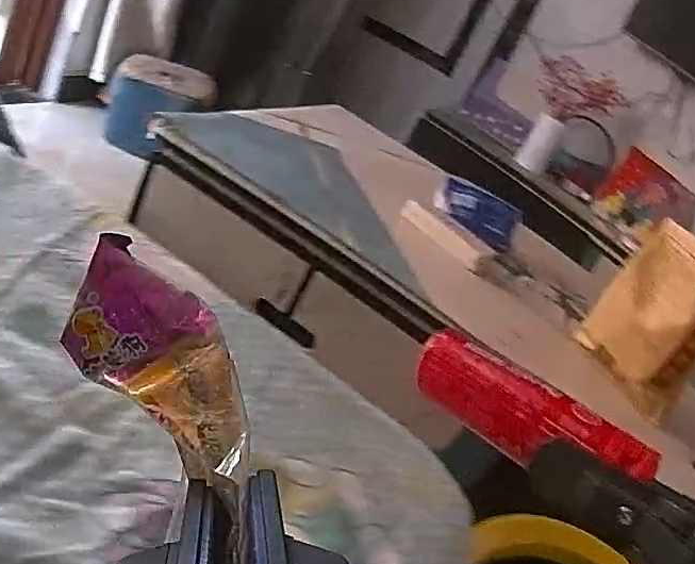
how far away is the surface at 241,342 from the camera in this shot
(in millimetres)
316
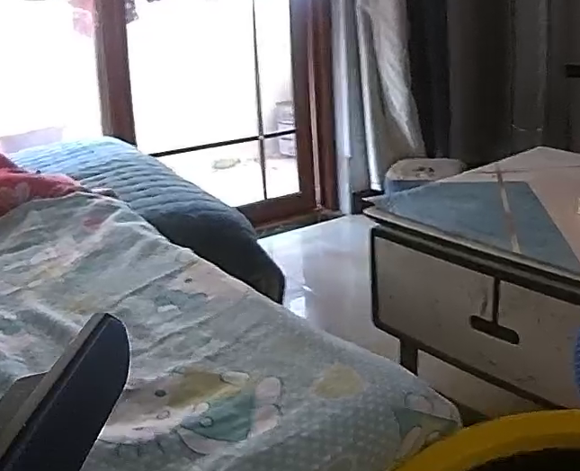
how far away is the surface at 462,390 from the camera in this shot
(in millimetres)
1099
